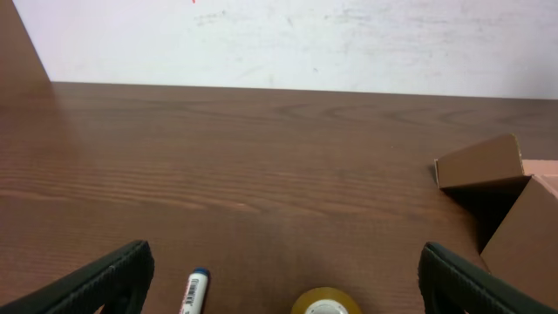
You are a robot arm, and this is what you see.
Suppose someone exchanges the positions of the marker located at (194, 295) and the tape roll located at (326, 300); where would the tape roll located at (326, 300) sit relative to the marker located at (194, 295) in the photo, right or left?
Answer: left
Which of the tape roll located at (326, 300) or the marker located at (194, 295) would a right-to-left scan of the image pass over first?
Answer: the tape roll
